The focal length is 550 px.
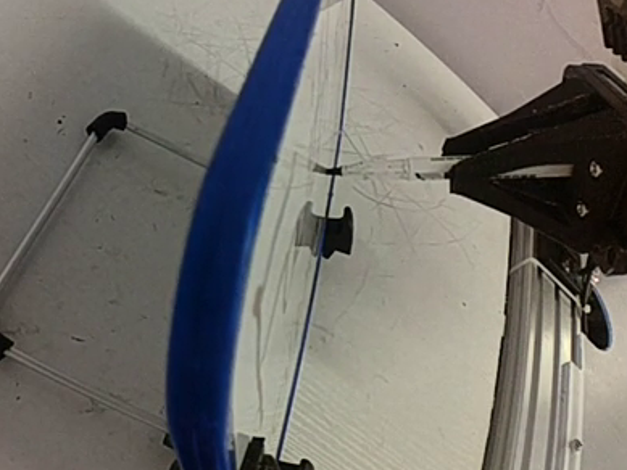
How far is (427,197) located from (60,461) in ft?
1.190

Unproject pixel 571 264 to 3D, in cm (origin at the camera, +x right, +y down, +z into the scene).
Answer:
(27.3, 3.4, 53.8)

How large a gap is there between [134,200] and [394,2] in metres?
0.524

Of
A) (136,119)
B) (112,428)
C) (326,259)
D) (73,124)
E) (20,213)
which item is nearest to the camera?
(112,428)

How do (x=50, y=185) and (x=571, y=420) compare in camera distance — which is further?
(x=571, y=420)

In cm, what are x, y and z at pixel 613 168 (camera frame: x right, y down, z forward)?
(12.9, -2.6, 21.1)

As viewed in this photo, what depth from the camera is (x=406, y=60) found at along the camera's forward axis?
607mm

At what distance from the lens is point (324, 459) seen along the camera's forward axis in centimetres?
27.7

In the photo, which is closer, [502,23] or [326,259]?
[326,259]

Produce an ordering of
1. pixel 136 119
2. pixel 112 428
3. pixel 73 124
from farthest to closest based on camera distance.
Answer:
pixel 136 119 > pixel 73 124 > pixel 112 428

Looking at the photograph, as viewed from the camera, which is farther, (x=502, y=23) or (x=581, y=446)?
(x=502, y=23)

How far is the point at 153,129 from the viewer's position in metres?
0.320

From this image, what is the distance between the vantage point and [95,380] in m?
0.224

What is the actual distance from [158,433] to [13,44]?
0.242 m

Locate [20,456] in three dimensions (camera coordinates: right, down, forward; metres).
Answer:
(-0.114, 0.092, 0.187)

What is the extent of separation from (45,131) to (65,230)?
6.3 cm

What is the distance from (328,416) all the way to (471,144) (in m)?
0.162

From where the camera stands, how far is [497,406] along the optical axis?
38.8 centimetres

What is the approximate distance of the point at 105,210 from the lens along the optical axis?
271 millimetres

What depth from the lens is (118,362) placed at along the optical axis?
235mm

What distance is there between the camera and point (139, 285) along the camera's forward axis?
0.858ft

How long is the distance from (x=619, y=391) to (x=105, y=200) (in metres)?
0.540

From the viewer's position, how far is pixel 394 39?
62.0cm
